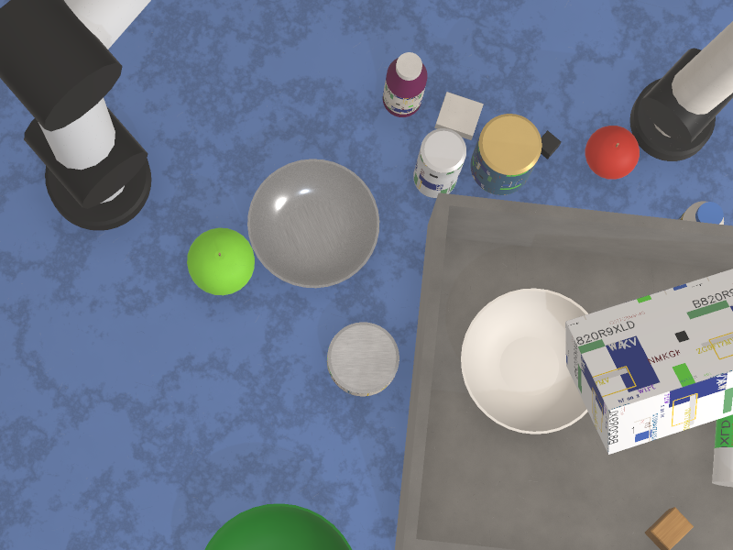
[request] Looking at this photo, what's the depth of the block near (669, 529)?
1) 68 cm
2) 122 cm
3) 219 cm
4) 394 cm
[reply] 3
[request] What's the depth of the spot at pixel (262, 55) in this frame?
1) 232 cm
2) 328 cm
[reply] 1
[request] What's the camera's distance to the spot at pixel (235, 542)?
1) 218 cm
2) 107 cm
3) 52 cm
[reply] 1
[request] How far from the camera would you say the bowl near (313, 223) is?
1) 228 cm
2) 486 cm
[reply] 1
[request] Depth estimate for the can near (439, 162), please.
1) 119 cm
2) 217 cm
3) 65 cm
[reply] 2
[request] Can you tell how far the spot at pixel (200, 249) is from the camera?
1) 65 cm
2) 221 cm
3) 120 cm
[reply] 2
